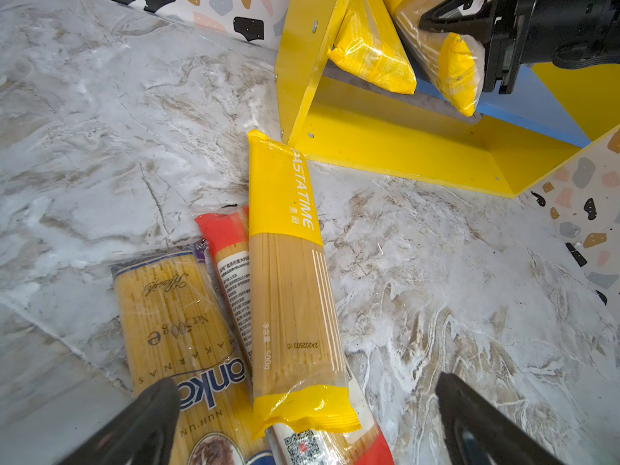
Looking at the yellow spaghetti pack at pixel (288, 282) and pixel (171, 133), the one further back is pixel (171, 133).
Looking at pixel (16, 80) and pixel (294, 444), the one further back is pixel (16, 80).
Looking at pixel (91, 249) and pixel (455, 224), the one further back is pixel (455, 224).
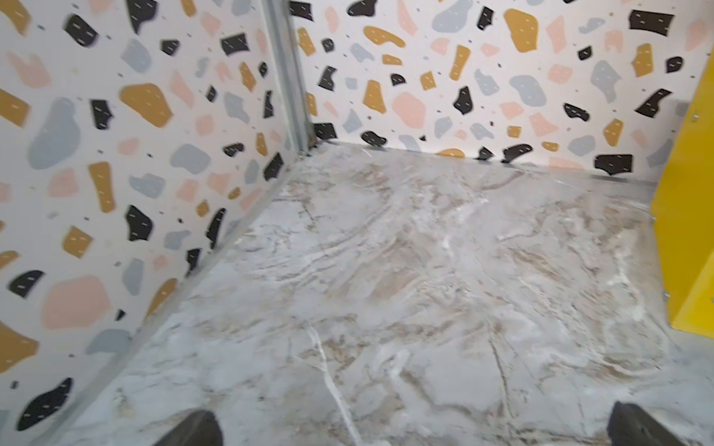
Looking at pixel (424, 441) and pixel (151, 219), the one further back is pixel (151, 219).
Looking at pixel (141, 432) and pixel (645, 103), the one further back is pixel (645, 103).
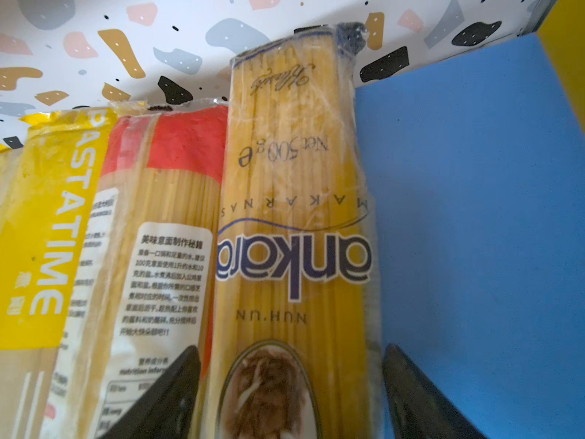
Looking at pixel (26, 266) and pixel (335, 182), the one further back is pixel (26, 266).
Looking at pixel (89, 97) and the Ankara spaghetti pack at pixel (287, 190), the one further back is pixel (89, 97).
